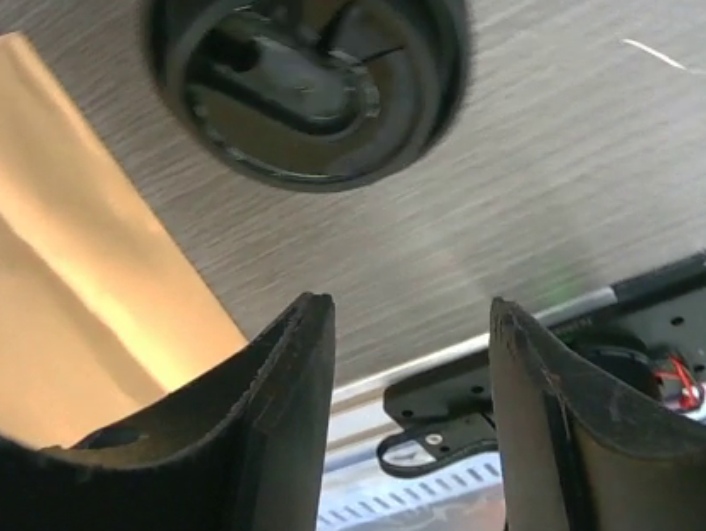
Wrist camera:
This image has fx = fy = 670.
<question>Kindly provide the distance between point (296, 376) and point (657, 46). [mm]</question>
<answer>177</answer>
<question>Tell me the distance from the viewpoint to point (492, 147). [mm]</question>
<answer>241</answer>
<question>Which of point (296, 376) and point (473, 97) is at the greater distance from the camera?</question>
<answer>point (473, 97)</answer>
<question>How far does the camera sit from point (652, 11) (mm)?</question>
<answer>200</answer>
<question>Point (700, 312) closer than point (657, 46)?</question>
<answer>no</answer>
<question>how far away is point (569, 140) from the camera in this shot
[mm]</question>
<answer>237</answer>
